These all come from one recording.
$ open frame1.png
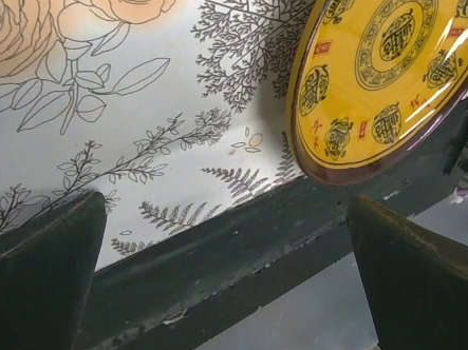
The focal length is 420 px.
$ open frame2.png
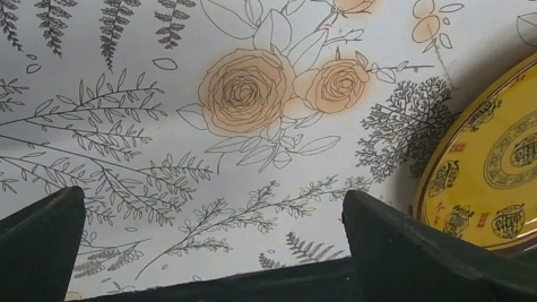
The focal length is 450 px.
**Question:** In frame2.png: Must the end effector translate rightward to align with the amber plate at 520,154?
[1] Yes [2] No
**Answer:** [1] Yes

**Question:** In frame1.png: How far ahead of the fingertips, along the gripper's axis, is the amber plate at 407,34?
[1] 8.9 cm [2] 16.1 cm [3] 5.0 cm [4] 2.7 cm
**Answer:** [1] 8.9 cm

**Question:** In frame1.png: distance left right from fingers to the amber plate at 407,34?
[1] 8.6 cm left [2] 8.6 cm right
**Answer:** [2] 8.6 cm right

